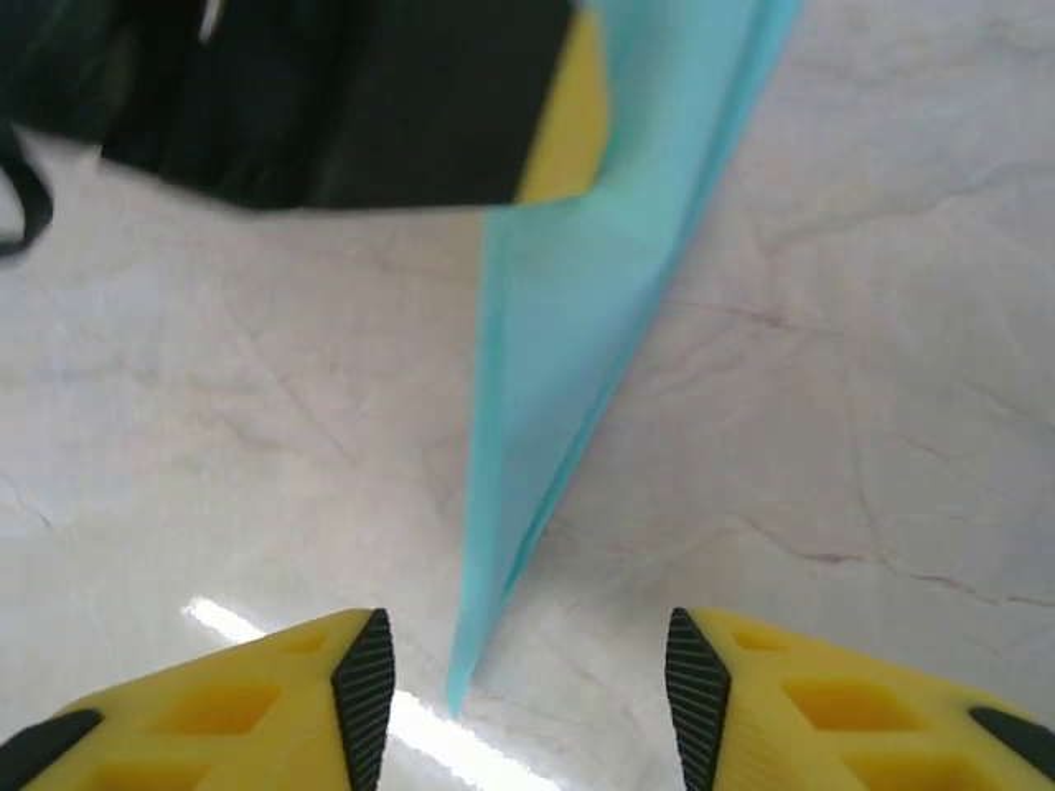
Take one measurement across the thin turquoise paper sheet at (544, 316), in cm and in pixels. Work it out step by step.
True size ≈ 4.0 cm
Endpoints: (481, 286), (630, 357)
Size in pixels = √((630 − 481)² + (357 − 286)²) = 165 px
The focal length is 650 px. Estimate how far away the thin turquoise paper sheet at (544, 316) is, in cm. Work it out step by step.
Depth = focal length × true size / size in pixels = 650 × 4.0 / 165 = 15.8 cm
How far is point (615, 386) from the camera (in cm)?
15.3
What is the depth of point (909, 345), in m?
0.14
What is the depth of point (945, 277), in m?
0.14
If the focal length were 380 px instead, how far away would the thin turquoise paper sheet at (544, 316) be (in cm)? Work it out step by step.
Depth = focal length × true size / size in pixels = 380 × 4.0 / 165 = 9.2 cm
